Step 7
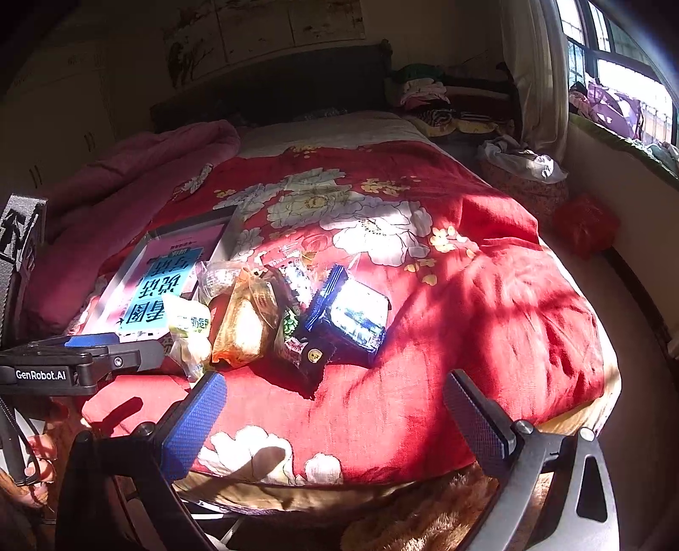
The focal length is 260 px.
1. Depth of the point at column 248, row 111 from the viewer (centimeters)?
164.7 cm.
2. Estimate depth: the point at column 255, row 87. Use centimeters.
153.2 cm.
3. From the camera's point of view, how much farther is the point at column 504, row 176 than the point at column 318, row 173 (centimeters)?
48.1 cm.
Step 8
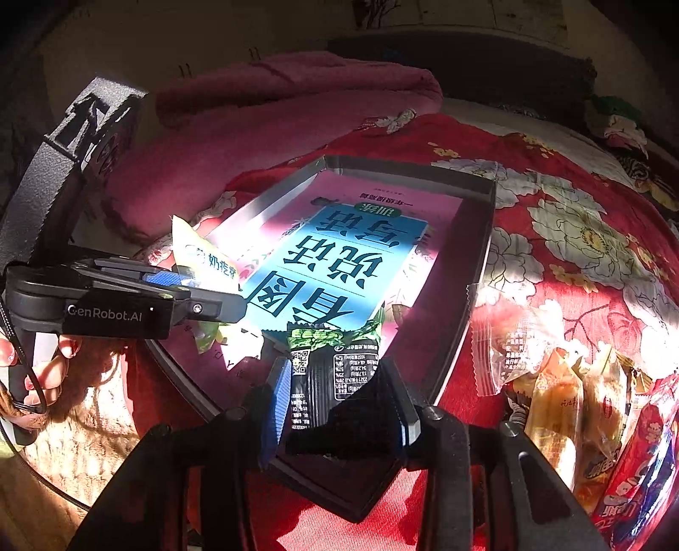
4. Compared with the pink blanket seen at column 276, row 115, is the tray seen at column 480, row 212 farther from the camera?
No.
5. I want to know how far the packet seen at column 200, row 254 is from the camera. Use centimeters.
14.7 cm.
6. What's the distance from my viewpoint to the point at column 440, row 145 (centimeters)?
38.2 cm.
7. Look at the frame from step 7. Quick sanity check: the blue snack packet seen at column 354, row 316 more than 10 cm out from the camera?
Yes.
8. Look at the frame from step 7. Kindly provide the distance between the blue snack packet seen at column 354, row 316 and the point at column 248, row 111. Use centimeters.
223.2 cm.
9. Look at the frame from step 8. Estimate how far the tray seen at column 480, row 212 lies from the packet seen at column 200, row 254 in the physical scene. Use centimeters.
24.7 cm.
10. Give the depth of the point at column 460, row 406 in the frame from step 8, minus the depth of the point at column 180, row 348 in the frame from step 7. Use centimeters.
-9.5 cm.
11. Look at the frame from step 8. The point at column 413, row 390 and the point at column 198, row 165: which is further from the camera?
The point at column 198, row 165.
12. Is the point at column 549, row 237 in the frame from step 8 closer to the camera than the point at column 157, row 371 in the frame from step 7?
Yes.
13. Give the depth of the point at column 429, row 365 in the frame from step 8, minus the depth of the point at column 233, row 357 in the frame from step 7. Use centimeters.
-7.6 cm.
